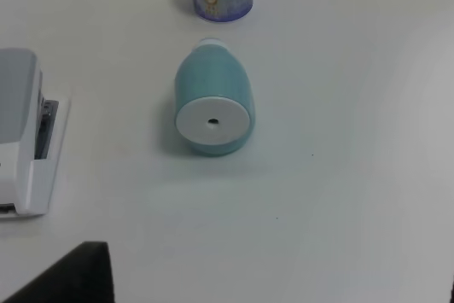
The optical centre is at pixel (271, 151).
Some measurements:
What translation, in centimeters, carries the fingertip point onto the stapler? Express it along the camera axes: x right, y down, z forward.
[-19.4, -3.9, 27.5]
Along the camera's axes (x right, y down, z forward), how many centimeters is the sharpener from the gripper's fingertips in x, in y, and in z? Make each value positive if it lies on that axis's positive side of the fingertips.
[-4.8, -6.5, 27.3]
